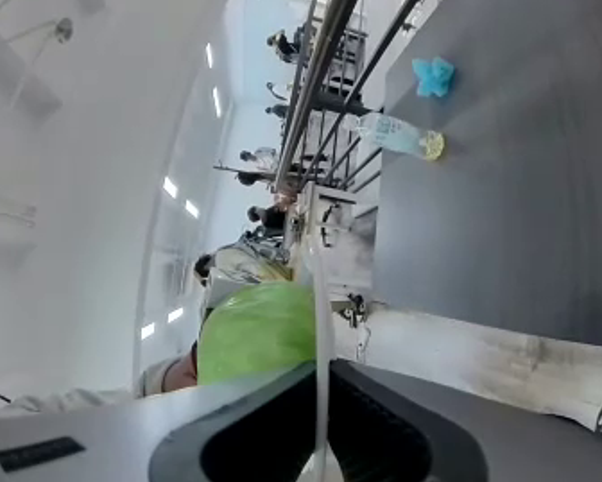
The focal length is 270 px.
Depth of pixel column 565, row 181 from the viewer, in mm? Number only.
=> 239
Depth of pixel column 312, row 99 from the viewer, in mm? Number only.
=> 1216
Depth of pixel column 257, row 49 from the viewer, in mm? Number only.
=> 3926
